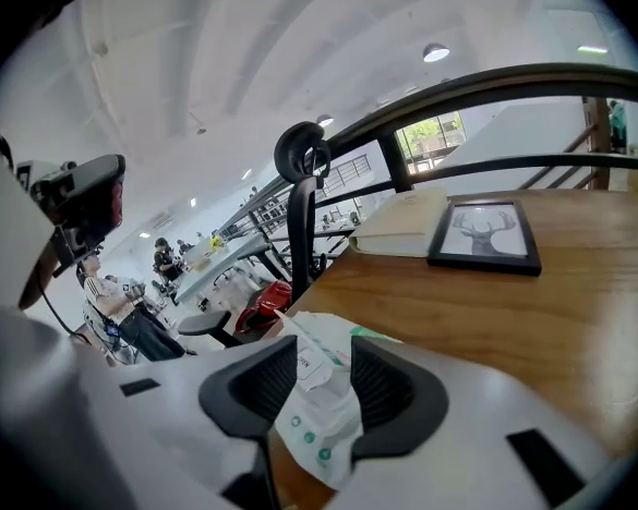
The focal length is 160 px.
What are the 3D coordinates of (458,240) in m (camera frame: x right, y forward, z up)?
(0.213, 0.205, 0.022)

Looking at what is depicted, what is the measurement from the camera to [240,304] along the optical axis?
2.121 m

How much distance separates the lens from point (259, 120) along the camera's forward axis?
3.765m

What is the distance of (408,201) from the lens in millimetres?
326

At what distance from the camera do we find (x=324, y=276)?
327 millimetres

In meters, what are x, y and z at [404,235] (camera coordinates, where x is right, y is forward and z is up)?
(0.132, 0.237, 0.030)

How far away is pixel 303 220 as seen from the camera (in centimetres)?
35.1

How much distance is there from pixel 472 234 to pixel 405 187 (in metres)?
0.347

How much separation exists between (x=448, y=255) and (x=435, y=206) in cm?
11.7

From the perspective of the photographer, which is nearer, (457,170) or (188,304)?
(457,170)

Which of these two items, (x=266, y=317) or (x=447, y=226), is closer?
(x=447, y=226)

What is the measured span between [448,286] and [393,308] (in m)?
0.076

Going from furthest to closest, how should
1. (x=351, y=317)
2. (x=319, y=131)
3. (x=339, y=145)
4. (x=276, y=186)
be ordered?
(x=276, y=186) > (x=339, y=145) > (x=319, y=131) > (x=351, y=317)

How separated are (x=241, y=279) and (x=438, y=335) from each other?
3.259m

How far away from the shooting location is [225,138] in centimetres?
364.8

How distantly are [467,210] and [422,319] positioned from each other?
254mm

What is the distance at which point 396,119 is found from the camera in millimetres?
357

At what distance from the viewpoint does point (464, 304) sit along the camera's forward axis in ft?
0.461

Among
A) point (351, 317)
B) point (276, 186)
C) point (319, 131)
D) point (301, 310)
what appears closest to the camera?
point (351, 317)

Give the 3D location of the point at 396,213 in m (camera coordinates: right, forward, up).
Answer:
(0.156, 0.306, 0.085)

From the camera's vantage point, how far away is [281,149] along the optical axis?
1.160 feet

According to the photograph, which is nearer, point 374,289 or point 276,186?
point 374,289

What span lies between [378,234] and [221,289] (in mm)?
3433
